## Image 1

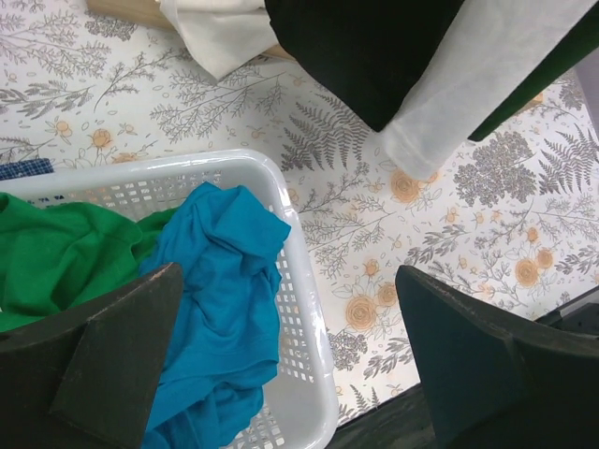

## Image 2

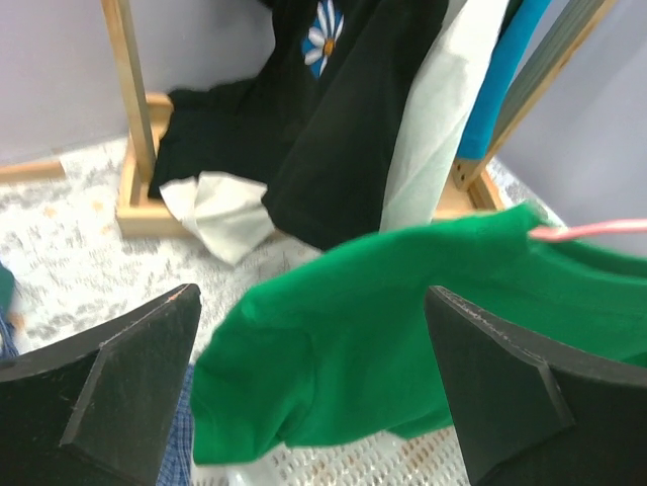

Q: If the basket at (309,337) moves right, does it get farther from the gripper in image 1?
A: Yes
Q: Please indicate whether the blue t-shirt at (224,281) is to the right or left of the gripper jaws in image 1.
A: left
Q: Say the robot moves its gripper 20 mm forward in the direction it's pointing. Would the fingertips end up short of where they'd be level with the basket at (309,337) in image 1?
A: Yes
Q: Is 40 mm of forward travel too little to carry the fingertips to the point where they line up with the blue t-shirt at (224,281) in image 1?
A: Yes
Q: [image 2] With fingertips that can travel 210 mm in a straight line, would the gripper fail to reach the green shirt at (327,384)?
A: No
